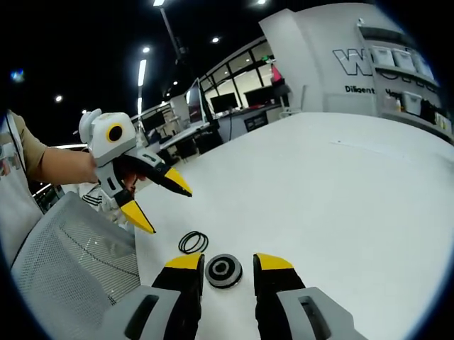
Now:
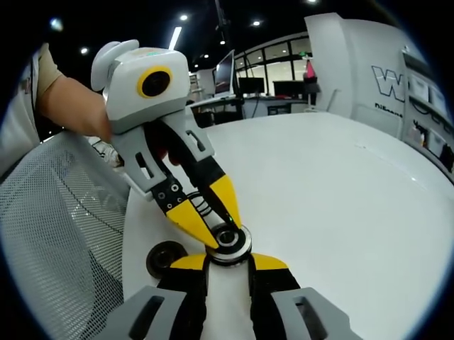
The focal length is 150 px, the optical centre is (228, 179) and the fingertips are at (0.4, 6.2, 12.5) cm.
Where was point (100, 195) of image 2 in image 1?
[106, 243]
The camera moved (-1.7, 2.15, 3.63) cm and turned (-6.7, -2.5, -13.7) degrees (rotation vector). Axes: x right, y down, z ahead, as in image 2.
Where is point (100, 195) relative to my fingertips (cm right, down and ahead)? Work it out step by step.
Same point in image 1: (106, 243)
Lens distortion: too large to triangulate
Estimated depth ≈ 20.8 cm
Right of the camera ≈ -24.6 cm
Down from the camera ≈ 3.1 cm
Offset = (right, down, depth) - fingertips = (-24.6, 3.1, 20.8) - (0.4, 6.2, 12.5) = (-25.0, -3.1, 8.3) cm
Would the fingertips close on that exact spot? no
